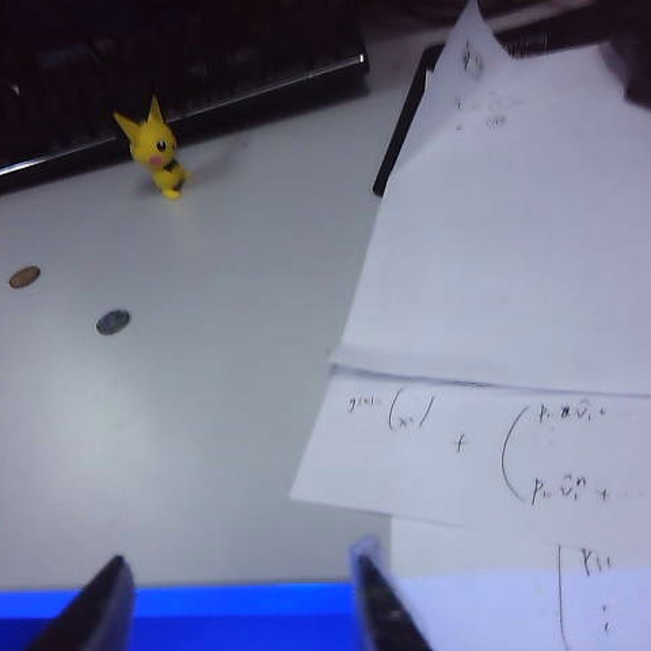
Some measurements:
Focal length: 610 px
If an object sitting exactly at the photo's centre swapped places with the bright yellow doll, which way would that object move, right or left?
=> Left.
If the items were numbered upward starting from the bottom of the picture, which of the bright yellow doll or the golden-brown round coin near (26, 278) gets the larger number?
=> The bright yellow doll.
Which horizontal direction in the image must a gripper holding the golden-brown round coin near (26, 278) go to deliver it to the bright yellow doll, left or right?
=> Right.
